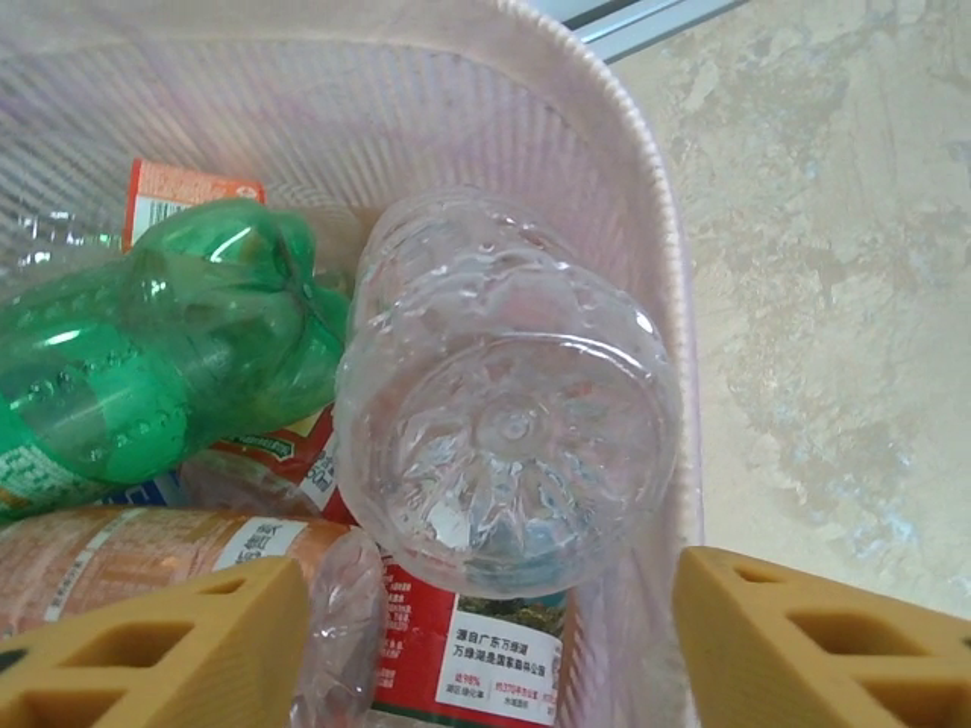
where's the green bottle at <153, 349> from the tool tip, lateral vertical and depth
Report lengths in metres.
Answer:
0.080 meters to the left, 0.012 meters up and 0.059 meters forward
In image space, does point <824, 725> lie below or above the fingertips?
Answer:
below
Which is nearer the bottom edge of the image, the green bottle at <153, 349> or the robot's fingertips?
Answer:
the robot's fingertips
